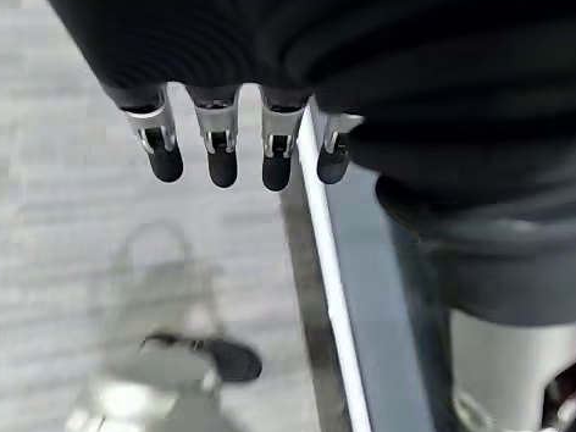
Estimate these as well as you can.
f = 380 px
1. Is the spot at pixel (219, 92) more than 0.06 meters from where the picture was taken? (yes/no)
yes
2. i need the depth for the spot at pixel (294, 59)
0.072 meters
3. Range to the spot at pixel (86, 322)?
0.577 meters
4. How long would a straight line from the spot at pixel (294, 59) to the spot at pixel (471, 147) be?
0.034 meters
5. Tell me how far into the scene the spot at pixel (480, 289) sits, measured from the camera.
0.088 meters
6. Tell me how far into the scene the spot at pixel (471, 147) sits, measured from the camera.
0.065 meters
